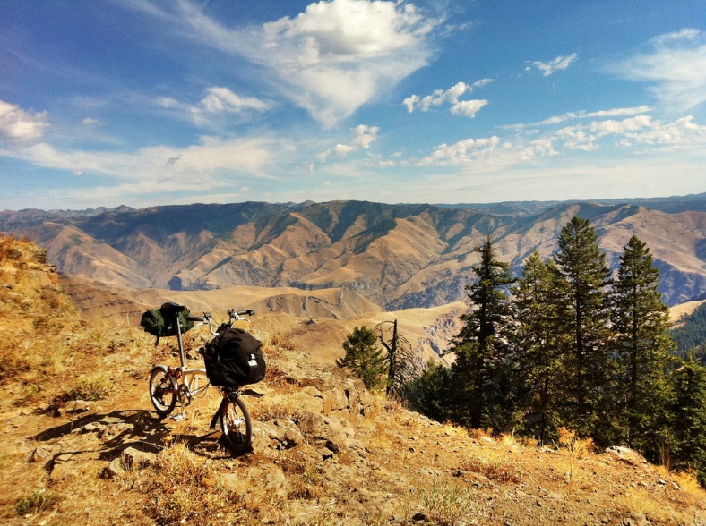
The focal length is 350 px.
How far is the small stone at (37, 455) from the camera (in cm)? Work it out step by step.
Opposite edges: (26, 457), (51, 451)
True span ≈ 40.0 cm
Span in pixels = √((51 - 26)² + (457 - 451)²) = 26 px
Distance from the camera = focal length · true span / span in pixels = 350 · 40.0 / 26 = 538.5 cm
